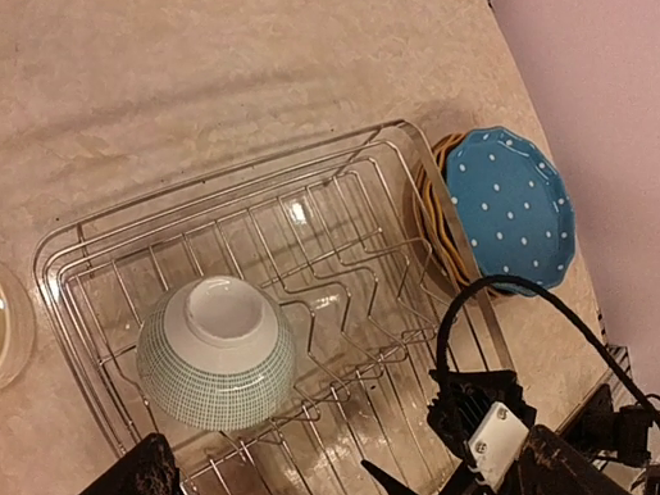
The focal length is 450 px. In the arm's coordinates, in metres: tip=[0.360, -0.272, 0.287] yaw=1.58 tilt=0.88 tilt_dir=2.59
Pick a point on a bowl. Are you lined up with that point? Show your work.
Bowl: at (215, 341)
Spot straight below the gripper: (180, 391)
Offset right in the picture ≈ 0.017 m
Offset up in the picture ≈ 0.029 m
Picture right, in the arm's axes = (cos(yaw), sin(yaw)) = (cos(1.58), sin(1.58)) = (-0.009, 1.000)
Picture up, in the arm's axes = (-sin(yaw), cos(yaw)) = (-1.000, -0.009)
Move = offset right * picture right + offset up * picture up = 0.017 * (-0.009, 1.000) + 0.029 * (-1.000, -0.009) = (-0.029, 0.017) m
Goal = tip + move = (0.360, -0.272) + (-0.029, 0.017) = (0.331, -0.255) m
Distance to move = sqrt((-0.029)^2 + 0.017^2) = 0.034 m
Lined up (within 0.02 m)? 0.034 >= 0.02, so no
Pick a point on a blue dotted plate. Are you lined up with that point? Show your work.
Blue dotted plate: at (514, 209)
Spot straight below the gripper: (180, 391)
Offset right in the picture ≈ 0.362 m
Offset up in the picture ≈ 0.171 m
Picture right, in the arm's axes = (cos(yaw), sin(yaw)) = (cos(1.58), sin(1.58)) = (-0.009, 1.000)
Picture up, in the arm's axes = (-sin(yaw), cos(yaw)) = (-1.000, -0.009)
Move = offset right * picture right + offset up * picture up = 0.362 * (-0.009, 1.000) + 0.171 * (-1.000, -0.009) = (-0.174, 0.360) m
Goal = tip + move = (0.360, -0.272) + (-0.174, 0.360) = (0.186, 0.088) m
Distance to move = sqrt((-0.174)^2 + 0.360^2) = 0.400 m
Lined up (within 0.02 m)? 0.400 >= 0.02, so no
